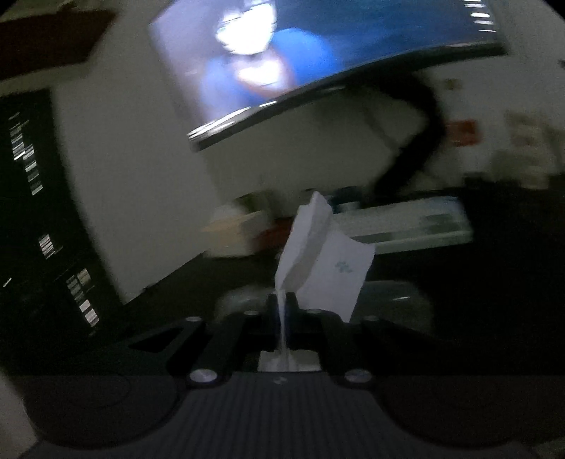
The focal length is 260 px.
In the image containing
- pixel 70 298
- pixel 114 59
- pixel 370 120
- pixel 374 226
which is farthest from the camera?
pixel 70 298

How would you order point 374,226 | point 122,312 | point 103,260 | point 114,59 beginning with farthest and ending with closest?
point 103,260 → point 114,59 → point 122,312 → point 374,226

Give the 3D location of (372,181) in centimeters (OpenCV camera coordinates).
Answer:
(23.4, -12.7, 62.0)

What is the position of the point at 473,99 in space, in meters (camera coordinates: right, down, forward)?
(0.433, -0.296, 0.410)

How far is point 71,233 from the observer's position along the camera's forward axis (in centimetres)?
95.5

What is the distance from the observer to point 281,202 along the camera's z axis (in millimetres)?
768

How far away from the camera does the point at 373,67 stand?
0.303m

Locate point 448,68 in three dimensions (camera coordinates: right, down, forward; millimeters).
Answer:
(375, -362, 406)

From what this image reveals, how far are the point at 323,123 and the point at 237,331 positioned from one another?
63.3 centimetres

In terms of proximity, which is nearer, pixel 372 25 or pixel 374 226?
pixel 372 25

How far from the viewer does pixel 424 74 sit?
0.441 metres

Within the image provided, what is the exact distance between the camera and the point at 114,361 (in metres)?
0.054

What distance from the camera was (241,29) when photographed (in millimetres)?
354

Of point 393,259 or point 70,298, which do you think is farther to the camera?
point 70,298

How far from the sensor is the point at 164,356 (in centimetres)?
6.1

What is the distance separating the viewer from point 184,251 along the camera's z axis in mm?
954

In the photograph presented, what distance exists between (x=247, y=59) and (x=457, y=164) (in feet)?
1.635

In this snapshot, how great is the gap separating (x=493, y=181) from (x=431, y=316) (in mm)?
469

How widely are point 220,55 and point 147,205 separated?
0.706 meters

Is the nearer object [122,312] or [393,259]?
[393,259]

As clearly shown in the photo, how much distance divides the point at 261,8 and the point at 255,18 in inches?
0.87

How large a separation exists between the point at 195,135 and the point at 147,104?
486 mm

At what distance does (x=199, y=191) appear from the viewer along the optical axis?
853 millimetres
